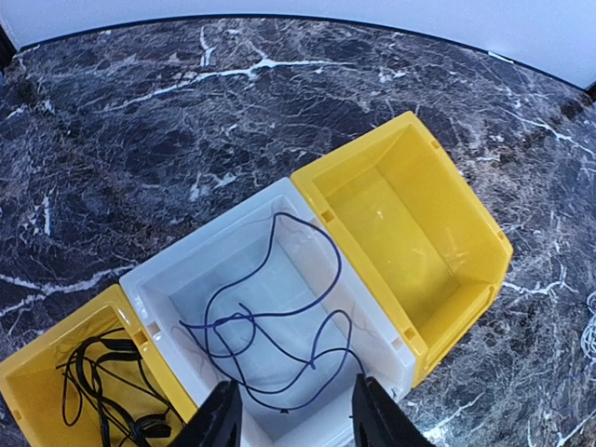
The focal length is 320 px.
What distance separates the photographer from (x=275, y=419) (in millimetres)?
220

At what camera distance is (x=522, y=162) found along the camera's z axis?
0.345 metres

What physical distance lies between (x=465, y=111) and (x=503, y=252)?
0.739 feet

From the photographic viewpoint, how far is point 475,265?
24.4 centimetres

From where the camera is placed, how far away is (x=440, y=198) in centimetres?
24.3

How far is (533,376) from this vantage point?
0.263 metres

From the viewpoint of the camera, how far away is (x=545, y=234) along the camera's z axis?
1.046 feet

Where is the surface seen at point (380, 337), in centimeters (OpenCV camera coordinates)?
(5.4, 6.8, 18.0)

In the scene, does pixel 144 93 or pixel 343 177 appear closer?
pixel 343 177

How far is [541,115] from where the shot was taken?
1.277ft

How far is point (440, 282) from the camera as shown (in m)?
0.273

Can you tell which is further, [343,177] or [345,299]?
[343,177]

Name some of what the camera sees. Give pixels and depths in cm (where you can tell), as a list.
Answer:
- thin dark blue cable [223,320]
- white bin [223,237]: 18.9 cm

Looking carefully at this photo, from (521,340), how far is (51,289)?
1.549 ft

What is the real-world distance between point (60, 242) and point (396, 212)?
1.016 ft

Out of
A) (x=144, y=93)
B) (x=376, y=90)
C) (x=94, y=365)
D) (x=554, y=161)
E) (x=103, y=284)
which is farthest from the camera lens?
(x=554, y=161)

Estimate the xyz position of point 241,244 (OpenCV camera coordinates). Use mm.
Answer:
(-36, 14, 237)

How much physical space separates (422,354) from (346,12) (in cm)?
42.9
